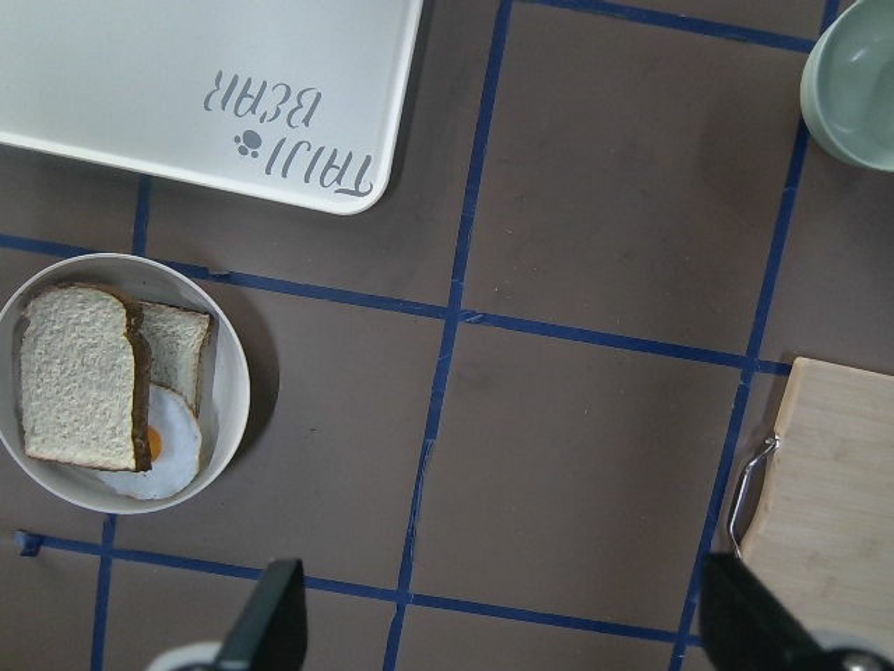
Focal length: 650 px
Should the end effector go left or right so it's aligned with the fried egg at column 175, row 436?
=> left
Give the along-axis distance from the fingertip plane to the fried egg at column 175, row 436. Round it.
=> Approximately 33 cm.
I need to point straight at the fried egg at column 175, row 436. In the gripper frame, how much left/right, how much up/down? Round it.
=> Left: 22 cm, down: 6 cm.
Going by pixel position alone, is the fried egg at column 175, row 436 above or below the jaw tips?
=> Above.
